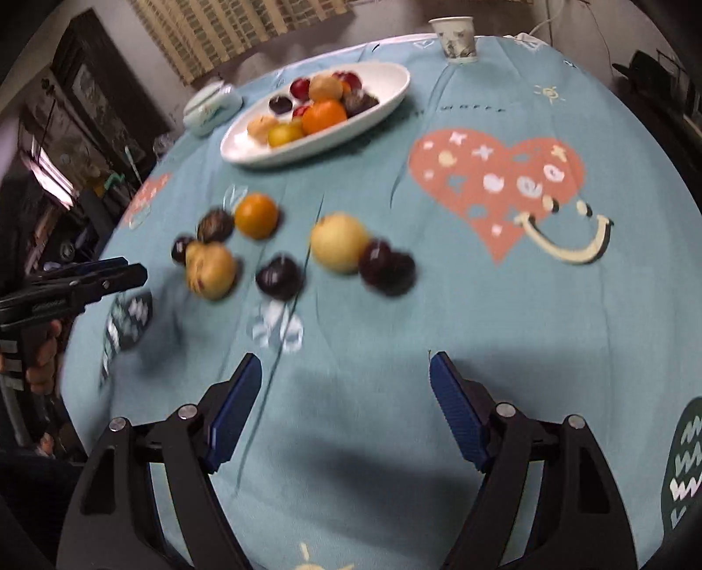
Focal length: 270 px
Relative to the camera, the spot at pixel 257,322 sits at a depth of 18 cm.
By my estimate, the spot at pixel 389,405 is 13 cm from the camera.
The depth gap between the spot at pixel 194,380 and the farther spot at pixel 171,100 is 86 cm.
In camera coordinates, the spot at pixel 169,245 has a depth of 28 cm.
